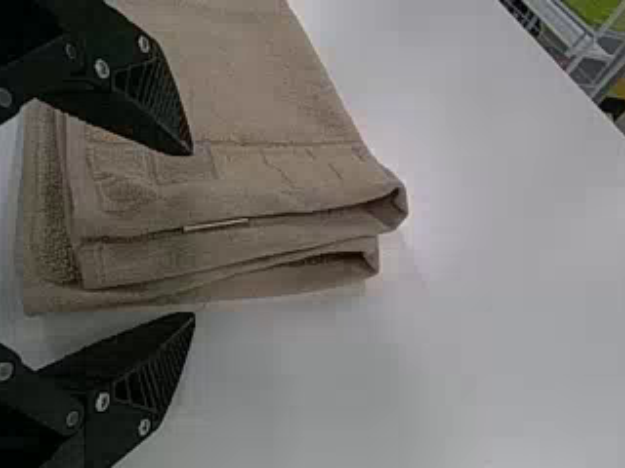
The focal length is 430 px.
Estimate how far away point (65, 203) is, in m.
0.189
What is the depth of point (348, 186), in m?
0.228
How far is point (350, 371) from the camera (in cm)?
19.9
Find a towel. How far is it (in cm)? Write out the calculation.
Position in the image: (250, 219)
Opposite edges: (23, 158), (367, 148)
Size in pixels = sqrt((367 - 23)^2 + (158 - 148)^2) = 344 px
Real size ≈ 17.9 cm
Depth = focal length * real size / size in pixels = 430 * 17.9 / 344 = 22.4 cm
